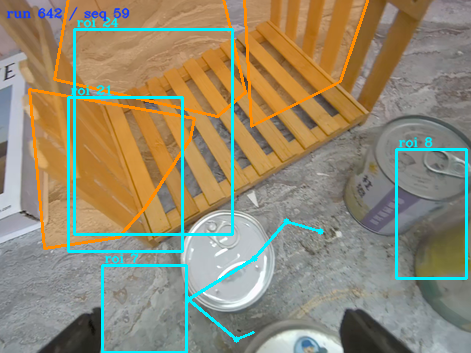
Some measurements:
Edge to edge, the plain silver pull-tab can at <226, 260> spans 7.5 cm.
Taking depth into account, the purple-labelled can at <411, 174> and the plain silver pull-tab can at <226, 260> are 15.7 cm apart.
